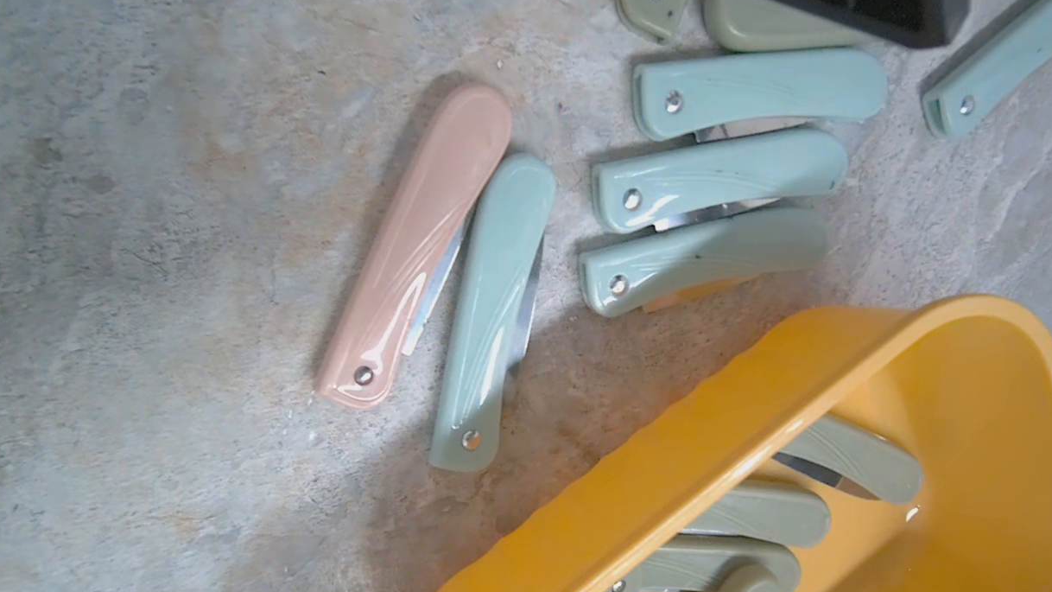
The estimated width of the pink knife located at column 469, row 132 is 0.022 m.
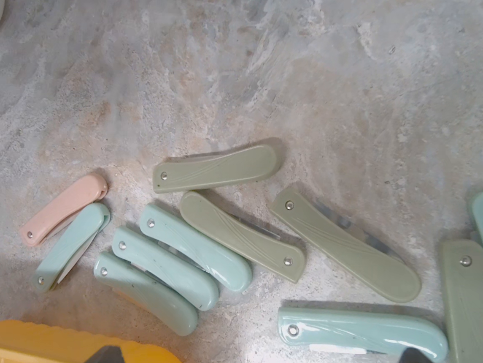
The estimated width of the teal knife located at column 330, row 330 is 0.024 m.
